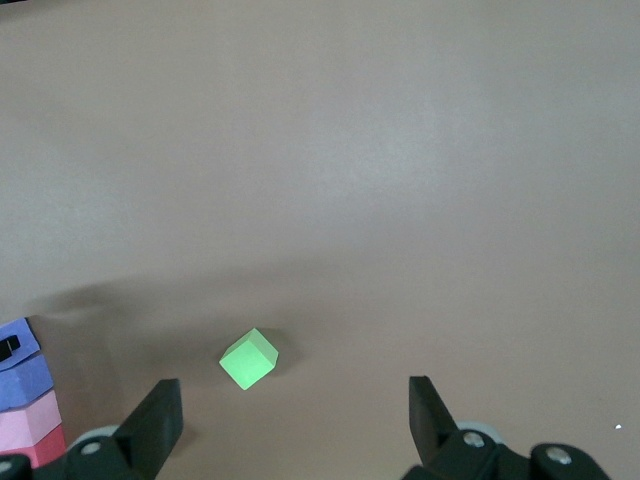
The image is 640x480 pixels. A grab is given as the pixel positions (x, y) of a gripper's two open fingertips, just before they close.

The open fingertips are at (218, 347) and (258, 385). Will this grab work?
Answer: Yes

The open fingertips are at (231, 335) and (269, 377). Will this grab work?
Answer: Yes

